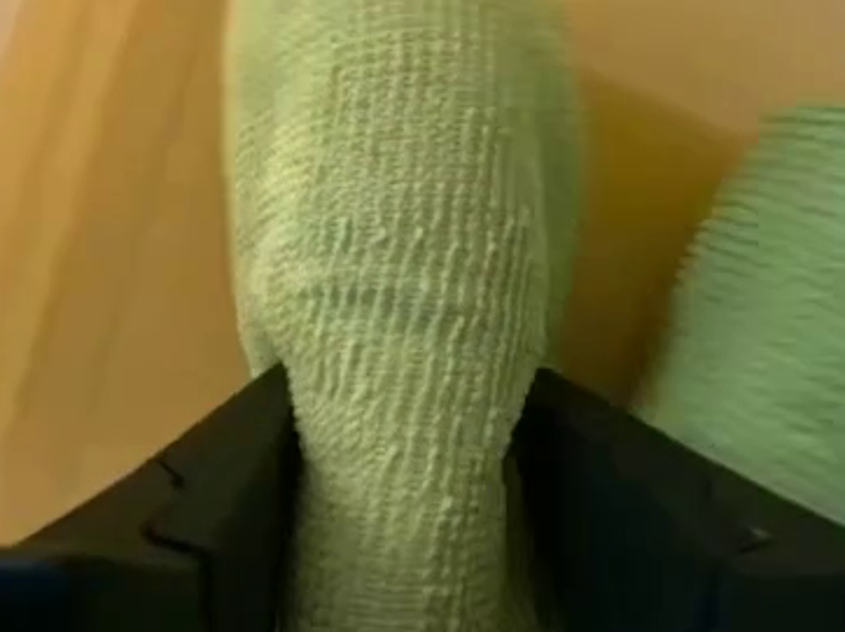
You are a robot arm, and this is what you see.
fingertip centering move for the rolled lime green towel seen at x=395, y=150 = left: 5 millimetres and up: 39 millimetres
